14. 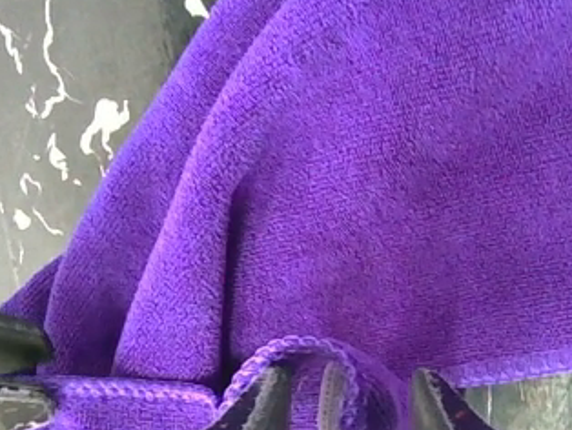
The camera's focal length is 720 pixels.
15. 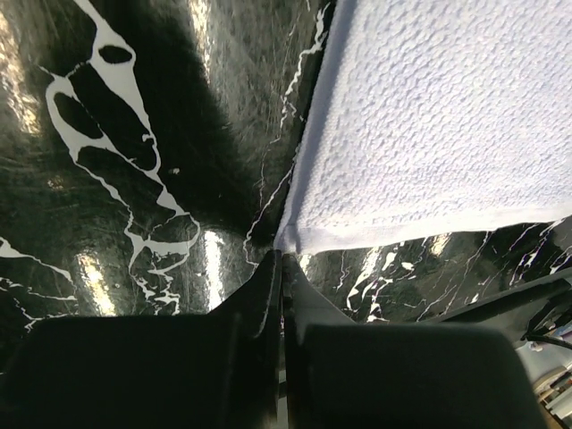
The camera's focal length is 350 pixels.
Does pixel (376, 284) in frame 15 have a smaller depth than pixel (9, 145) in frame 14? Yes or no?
yes
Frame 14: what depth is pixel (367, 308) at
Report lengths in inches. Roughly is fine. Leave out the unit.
7
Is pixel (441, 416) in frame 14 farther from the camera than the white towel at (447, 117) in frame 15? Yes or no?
no
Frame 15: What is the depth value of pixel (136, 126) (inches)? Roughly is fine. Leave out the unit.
4
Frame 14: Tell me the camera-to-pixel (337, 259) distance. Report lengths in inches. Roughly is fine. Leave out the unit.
7
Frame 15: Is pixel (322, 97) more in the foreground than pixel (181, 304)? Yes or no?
yes
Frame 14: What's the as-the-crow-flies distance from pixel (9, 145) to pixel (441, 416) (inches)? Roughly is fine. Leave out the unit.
7
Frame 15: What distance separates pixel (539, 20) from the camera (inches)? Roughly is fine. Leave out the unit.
5
